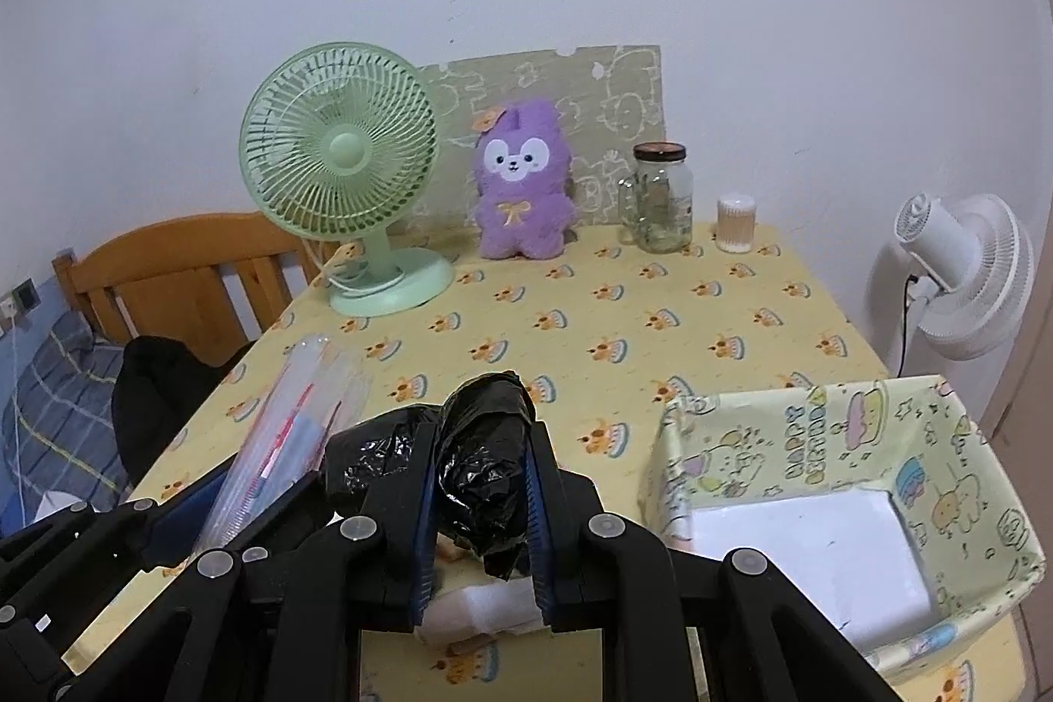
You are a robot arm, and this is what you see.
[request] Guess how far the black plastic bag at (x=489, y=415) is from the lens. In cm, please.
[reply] 10.6 centimeters
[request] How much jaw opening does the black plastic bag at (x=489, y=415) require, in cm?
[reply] 2.0 centimeters
